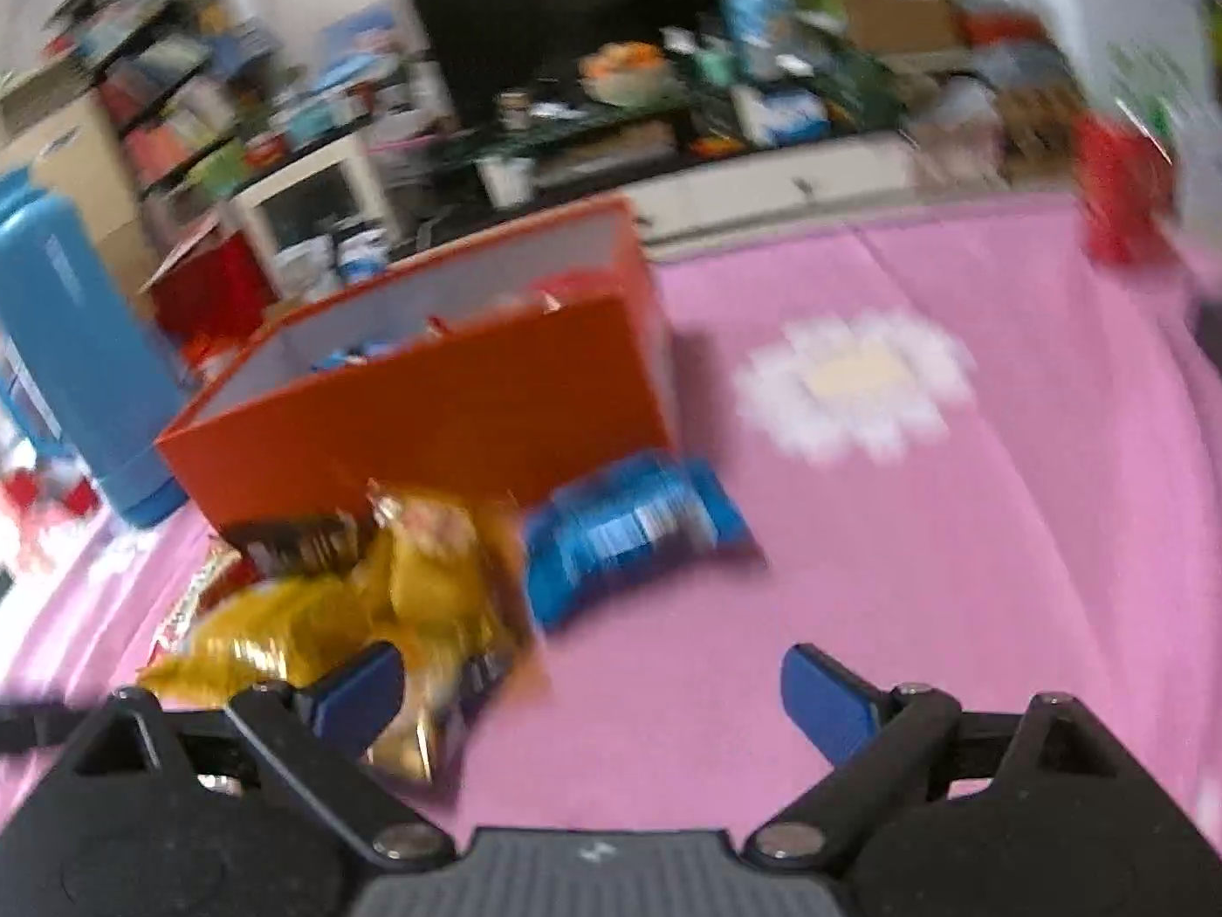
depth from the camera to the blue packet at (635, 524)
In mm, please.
248 millimeters
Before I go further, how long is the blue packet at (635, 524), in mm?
88 millimeters
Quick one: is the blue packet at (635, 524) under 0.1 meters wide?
yes
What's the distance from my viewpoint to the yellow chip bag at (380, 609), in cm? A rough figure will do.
24 centimeters
